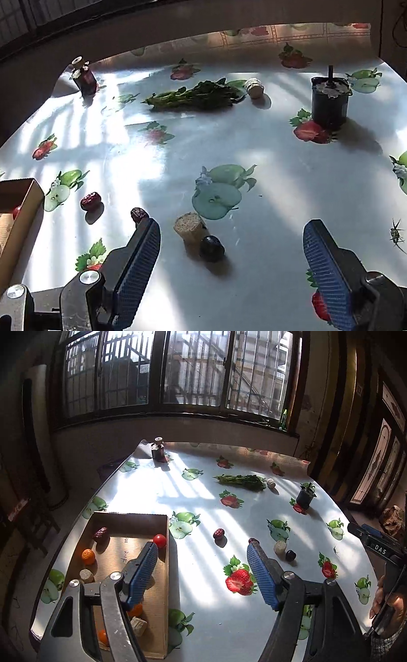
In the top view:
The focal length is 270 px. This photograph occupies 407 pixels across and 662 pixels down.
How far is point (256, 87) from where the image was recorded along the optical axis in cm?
46.2

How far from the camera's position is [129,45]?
1.296m

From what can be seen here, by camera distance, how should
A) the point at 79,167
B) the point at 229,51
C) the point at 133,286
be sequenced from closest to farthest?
the point at 133,286, the point at 79,167, the point at 229,51

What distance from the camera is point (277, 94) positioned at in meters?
0.478

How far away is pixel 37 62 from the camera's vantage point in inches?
55.52

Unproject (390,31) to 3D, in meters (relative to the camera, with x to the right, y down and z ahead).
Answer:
(0.936, -0.675, 1.015)

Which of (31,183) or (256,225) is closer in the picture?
(256,225)

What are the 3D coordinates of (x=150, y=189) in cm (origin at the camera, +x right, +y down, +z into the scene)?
(-7.3, 3.3, 36.5)

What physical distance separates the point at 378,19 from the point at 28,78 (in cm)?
211.3

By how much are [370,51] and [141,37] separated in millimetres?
1102

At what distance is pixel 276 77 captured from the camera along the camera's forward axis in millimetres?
529

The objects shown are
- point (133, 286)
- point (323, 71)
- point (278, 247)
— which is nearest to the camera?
point (133, 286)

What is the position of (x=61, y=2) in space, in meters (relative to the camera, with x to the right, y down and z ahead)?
(-0.954, -1.025, 1.363)

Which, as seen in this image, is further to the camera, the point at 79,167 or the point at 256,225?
the point at 79,167

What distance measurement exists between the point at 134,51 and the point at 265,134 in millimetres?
487

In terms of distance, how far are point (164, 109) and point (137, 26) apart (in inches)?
37.54

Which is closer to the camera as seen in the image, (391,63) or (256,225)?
(256,225)

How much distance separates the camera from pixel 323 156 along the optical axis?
13.49 inches

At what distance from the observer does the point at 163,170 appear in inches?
15.27

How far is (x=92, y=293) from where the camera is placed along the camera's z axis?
2.79 inches

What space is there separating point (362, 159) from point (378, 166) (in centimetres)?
2.5

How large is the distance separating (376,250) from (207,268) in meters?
0.175

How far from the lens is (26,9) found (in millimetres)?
1279
